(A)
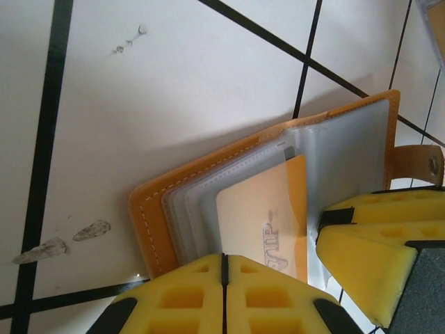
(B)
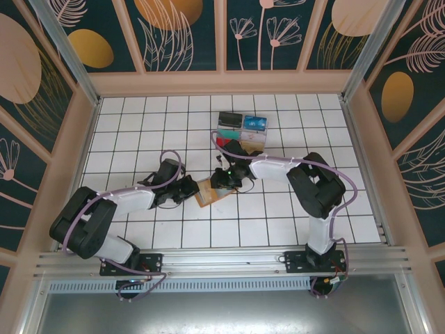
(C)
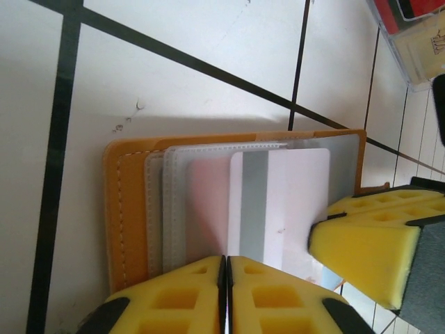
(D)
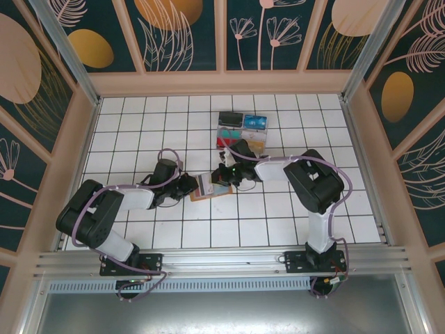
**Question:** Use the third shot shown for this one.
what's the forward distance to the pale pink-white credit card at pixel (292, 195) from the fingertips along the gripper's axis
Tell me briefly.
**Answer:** About 2.7 cm.

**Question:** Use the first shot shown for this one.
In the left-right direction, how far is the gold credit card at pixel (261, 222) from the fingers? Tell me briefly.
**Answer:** Just about 1.5 cm to the right.

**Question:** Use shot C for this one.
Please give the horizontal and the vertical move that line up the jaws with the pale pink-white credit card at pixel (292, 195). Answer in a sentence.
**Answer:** Shift it 2.7 cm to the right and 1.2 cm up.

